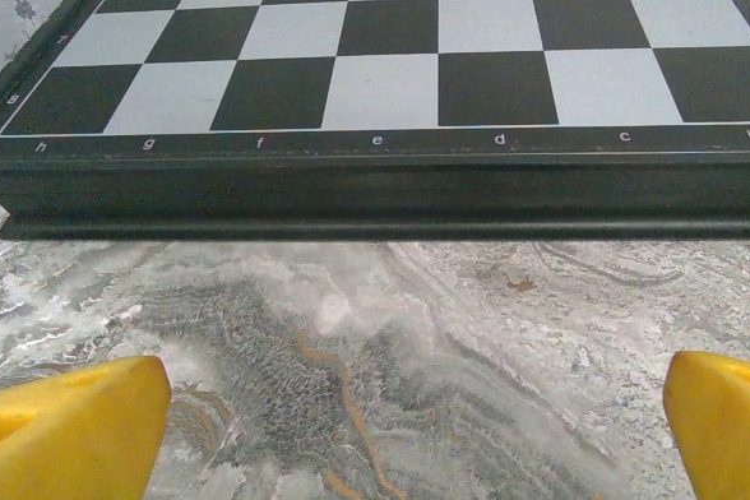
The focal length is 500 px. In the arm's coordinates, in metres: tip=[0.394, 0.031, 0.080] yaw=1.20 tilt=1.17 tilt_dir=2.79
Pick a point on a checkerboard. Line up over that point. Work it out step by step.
Checkerboard: at (658, 15)
Where the gripper would land: (423, 466)
Offset right in the picture ≈ 0.100 m
Offset up in the picture ≈ 0.151 m
Picture right, in the arm's axes = (cos(yaw), sin(yaw)) = (cos(1.20), sin(1.20)) = (0.362, 0.932)
Picture up, in the arm's axes = (-sin(yaw), cos(yaw)) = (-0.932, 0.362)
Move = offset right × picture right + offset up × picture up = 0.100 × (0.362, 0.932) + 0.151 × (-0.932, 0.362) = (-0.105, 0.148) m
New position = tip + move = (0.394, 0.031) + (-0.105, 0.148) = (0.289, 0.179) m
Distance to move = √((-0.105)² + 0.148²) = 0.181 m
Lined up before the move (within 0.02 m)? 0.181 ≥ 0.02, so no
